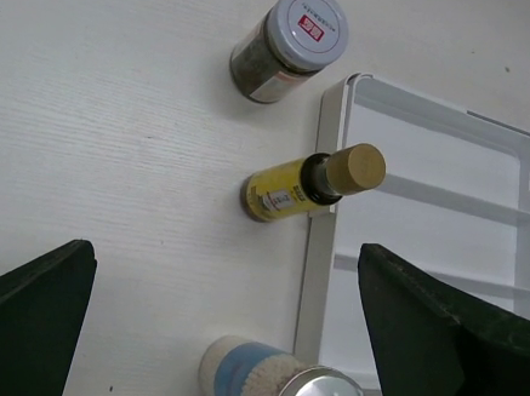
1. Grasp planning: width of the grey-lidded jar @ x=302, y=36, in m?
0.056 metres
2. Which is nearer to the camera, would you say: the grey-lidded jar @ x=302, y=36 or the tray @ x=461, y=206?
The grey-lidded jar
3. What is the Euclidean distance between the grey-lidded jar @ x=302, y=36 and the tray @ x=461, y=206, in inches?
10.7 inches
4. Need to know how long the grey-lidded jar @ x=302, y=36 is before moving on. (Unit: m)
0.106 metres
